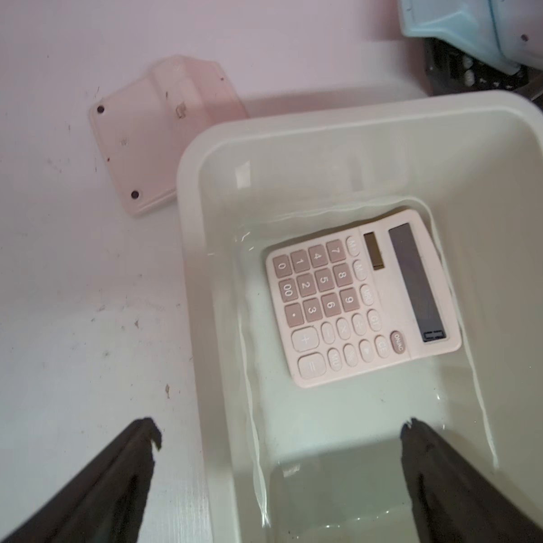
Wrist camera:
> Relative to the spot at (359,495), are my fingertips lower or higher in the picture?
higher
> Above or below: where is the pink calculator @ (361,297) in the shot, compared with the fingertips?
above
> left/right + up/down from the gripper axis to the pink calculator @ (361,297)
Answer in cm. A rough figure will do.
right by 7 cm; down by 5 cm
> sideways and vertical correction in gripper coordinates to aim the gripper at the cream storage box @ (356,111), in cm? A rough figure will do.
right by 5 cm; up by 8 cm
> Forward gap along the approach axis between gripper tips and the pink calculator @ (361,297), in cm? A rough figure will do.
16 cm
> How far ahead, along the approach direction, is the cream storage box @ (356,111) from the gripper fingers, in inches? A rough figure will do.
5 in
